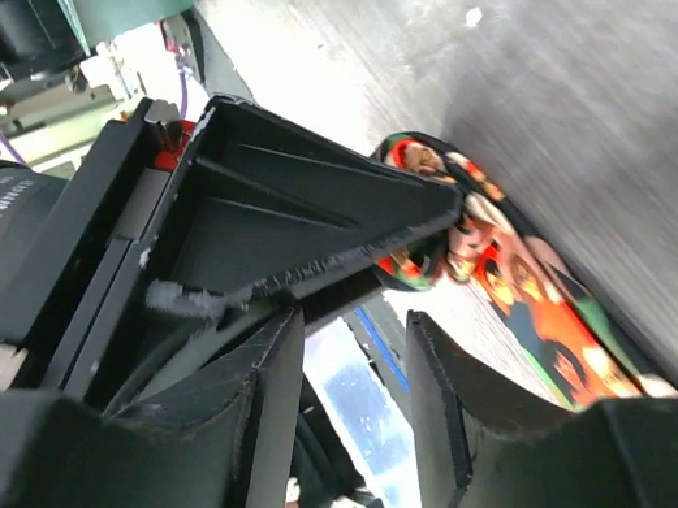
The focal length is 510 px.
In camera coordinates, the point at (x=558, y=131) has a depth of 12 cm.
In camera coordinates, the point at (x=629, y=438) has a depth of 3 cm.
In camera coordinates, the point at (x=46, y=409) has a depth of 4 cm.
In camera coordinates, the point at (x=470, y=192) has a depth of 16 cm.
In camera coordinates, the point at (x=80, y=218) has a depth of 13 cm.
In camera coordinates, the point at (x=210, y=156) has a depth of 15 cm.
